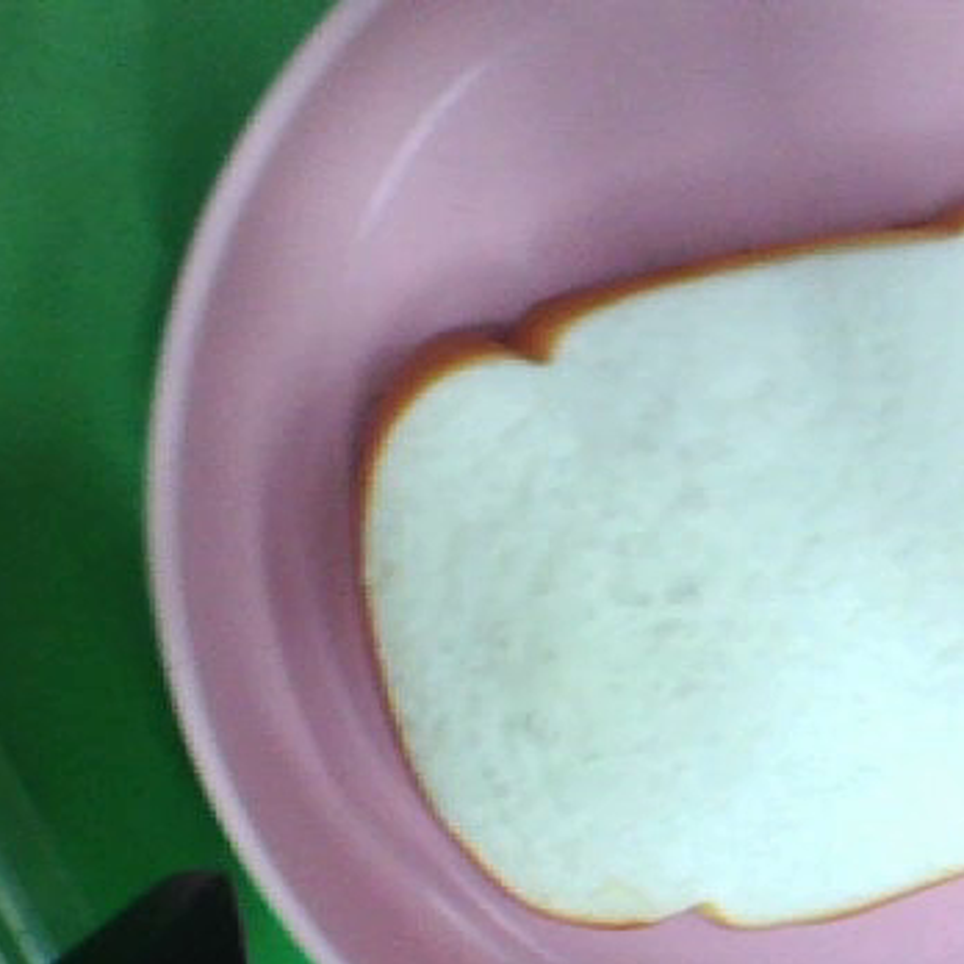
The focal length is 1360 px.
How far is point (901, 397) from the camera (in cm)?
19.2
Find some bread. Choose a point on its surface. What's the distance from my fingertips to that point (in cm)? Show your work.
Where the fingertips would meet: at (630, 963), depth ≈ 12.1 cm
Bread: at (799, 583), depth ≈ 19.8 cm
Forward = object depth − fingertip depth = 19.8 − 12.1 = 7.7 cm
Right of the fingertips ≈ 2.4 cm
Down from the fingertips ≈ -3.5 cm
Total distance = √(forward² + right² + down²) = √(7.7² + 2.4² + (-3.5)²) = 8.8 cm
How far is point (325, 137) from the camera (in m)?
0.178
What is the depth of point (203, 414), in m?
0.183
